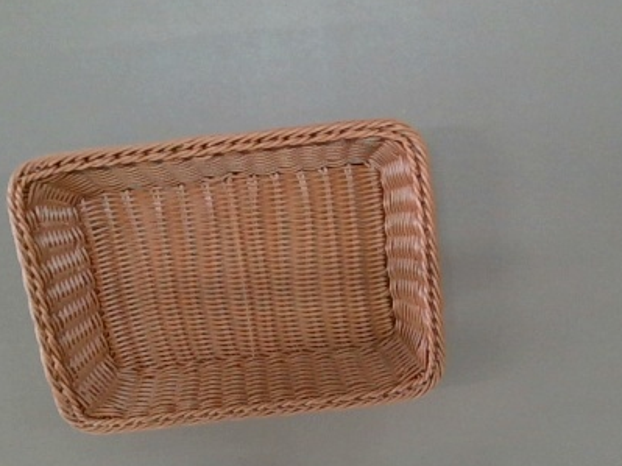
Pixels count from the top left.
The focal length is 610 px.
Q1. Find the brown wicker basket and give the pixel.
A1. <214, 147>

